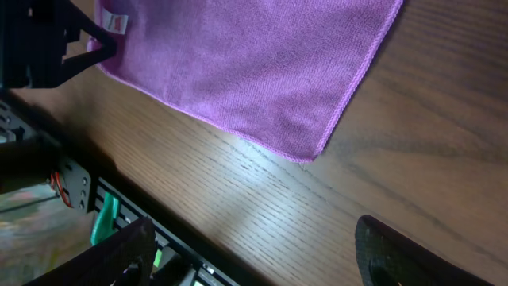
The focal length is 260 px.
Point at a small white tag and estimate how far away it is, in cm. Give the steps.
Location: (113, 21)
Edge pixels: (102, 18), (126, 26)
Size in the image = sqrt((126 - 102)^2 + (26 - 18)^2) = 25 px
True size: about 2.7 cm
Depth = focal length * true size / size in the image = 260 * 2.7 / 25 = 28.1 cm
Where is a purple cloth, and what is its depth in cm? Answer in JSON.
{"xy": [255, 63], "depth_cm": 22.0}
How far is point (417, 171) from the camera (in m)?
0.182
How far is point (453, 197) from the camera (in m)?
0.175
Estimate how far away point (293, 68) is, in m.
0.204
